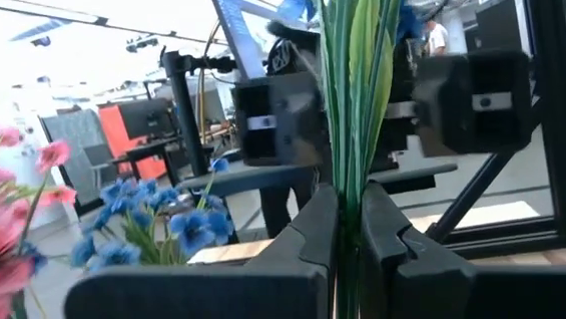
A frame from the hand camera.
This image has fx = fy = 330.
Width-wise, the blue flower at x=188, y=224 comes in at 2.4 centimetres.
